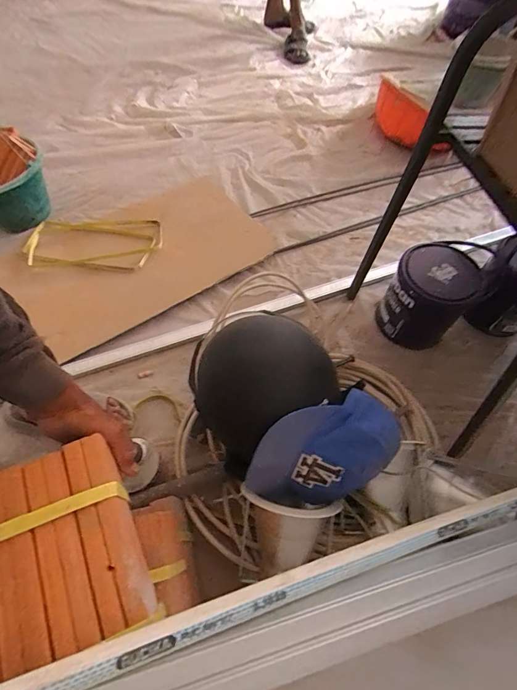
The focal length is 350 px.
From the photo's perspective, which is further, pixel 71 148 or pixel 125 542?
pixel 71 148

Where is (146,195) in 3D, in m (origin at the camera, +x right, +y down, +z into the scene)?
(-0.352, -0.470, 1.101)

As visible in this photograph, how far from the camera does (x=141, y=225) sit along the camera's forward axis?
102.3 centimetres

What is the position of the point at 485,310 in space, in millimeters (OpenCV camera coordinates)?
(562, -86, 869)

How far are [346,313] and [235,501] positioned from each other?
535 mm

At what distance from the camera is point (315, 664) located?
27.8 cm

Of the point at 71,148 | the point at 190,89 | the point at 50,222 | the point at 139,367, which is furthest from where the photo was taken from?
the point at 190,89

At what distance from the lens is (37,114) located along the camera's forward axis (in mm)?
1294

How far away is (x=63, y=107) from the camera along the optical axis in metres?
1.290

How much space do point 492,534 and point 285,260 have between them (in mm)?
794

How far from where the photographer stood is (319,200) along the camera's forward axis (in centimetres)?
112.5

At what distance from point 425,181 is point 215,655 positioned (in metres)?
1.343

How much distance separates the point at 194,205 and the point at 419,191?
2.403 ft

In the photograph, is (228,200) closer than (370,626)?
No

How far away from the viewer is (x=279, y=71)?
1497mm

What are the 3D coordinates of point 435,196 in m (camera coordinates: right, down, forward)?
(0.575, -0.483, 1.141)

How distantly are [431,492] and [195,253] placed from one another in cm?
79.7

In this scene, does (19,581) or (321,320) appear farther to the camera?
(321,320)

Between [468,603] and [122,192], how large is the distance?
123.5 centimetres

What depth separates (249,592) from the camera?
0.995ft

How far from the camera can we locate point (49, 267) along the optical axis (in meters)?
0.945

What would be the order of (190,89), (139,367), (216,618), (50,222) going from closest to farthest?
(216,618) → (139,367) → (50,222) → (190,89)

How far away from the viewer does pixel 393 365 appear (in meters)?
0.857
